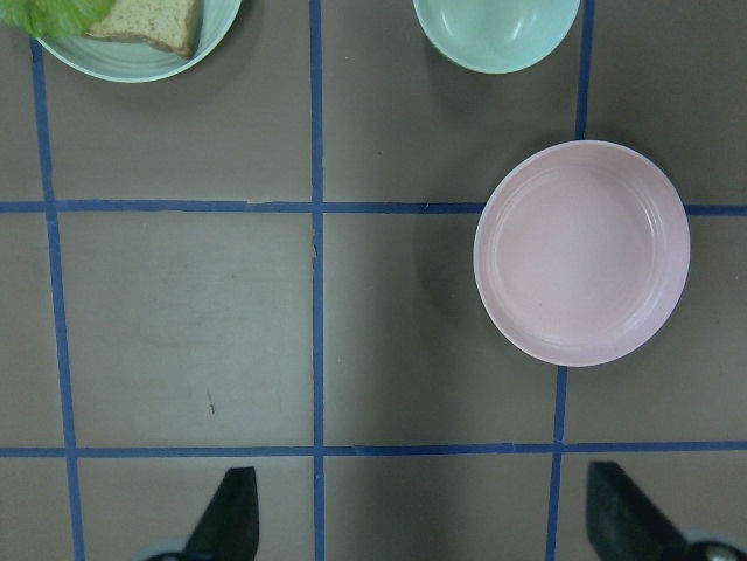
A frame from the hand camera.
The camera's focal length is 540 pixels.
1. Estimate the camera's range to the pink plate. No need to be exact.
20 inches
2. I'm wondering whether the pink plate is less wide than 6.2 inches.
no
